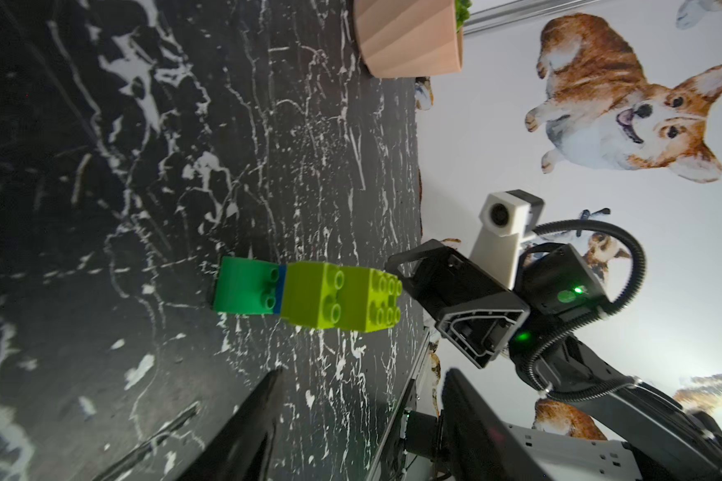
- Based on this wrist cam shot, is the dark green brick at (244,288) left of where the TCP is now? Return a boolean.
- true
- How far in front of the end effector tip, along its axis, is the dark green brick at (244,288)?
- 0.07 meters
